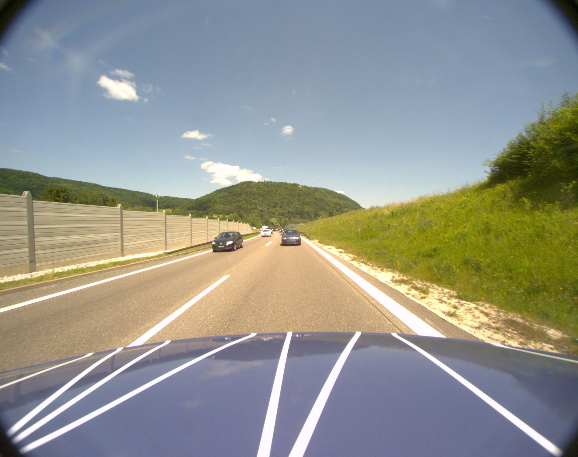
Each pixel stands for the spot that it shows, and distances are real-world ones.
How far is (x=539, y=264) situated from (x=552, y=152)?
8.98 metres

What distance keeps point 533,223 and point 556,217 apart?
2.61 ft

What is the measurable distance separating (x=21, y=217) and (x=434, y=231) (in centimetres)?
1797

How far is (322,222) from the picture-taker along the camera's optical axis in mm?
53191

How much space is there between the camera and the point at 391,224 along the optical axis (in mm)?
16480

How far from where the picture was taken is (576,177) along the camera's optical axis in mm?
8707

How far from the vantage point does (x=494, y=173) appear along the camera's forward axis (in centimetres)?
1545

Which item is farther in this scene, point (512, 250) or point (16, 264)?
point (16, 264)

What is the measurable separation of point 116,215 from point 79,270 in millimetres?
3525

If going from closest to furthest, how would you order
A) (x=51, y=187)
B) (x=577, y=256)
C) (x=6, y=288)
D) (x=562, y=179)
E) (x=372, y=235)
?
(x=577, y=256) < (x=6, y=288) < (x=562, y=179) < (x=372, y=235) < (x=51, y=187)

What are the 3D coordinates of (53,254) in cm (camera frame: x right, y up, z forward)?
(-985, -100, 844)

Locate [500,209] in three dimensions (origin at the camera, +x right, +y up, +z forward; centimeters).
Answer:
(1076, 110, 1039)

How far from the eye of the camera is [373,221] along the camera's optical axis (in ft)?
68.7

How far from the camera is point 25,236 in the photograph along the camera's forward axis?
7546mm

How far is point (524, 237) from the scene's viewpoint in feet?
19.4

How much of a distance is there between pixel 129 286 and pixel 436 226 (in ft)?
49.1

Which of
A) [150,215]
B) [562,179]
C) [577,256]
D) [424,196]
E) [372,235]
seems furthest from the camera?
[424,196]

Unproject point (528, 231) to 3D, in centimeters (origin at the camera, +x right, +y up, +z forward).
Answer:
(799, -1, 680)

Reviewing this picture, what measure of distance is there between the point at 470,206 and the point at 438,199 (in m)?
7.96

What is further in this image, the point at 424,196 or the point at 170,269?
the point at 424,196

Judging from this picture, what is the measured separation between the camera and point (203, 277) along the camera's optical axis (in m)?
7.41

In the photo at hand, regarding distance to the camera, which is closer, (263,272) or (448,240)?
(263,272)

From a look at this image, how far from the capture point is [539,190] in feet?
33.7
